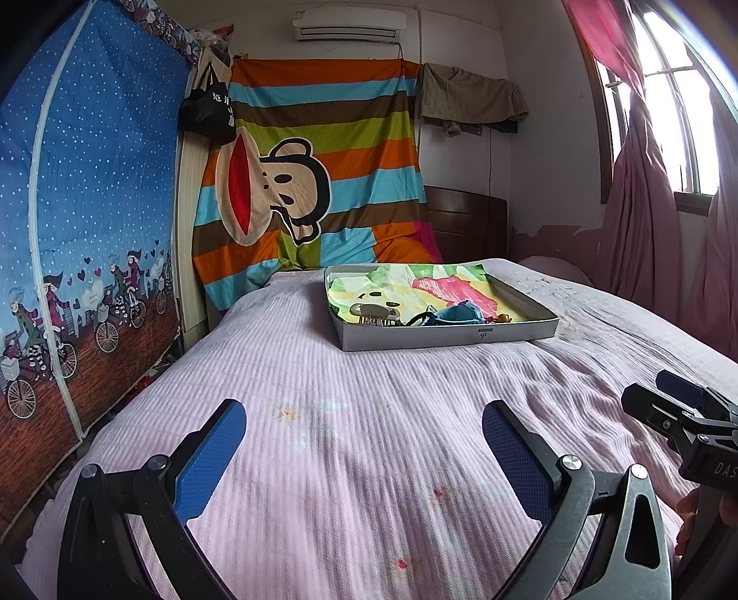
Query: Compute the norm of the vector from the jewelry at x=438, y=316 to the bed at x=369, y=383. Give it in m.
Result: roughly 0.173 m
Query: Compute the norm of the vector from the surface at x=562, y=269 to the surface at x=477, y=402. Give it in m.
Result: roughly 1.259 m
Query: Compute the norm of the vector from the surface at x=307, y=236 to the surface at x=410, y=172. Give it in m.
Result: roughly 0.741 m
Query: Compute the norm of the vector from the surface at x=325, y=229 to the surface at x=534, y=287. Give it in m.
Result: roughly 1.148 m
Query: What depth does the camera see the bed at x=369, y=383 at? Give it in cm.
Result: roughly 25.2 cm
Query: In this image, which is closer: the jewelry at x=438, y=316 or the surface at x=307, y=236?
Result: the jewelry at x=438, y=316
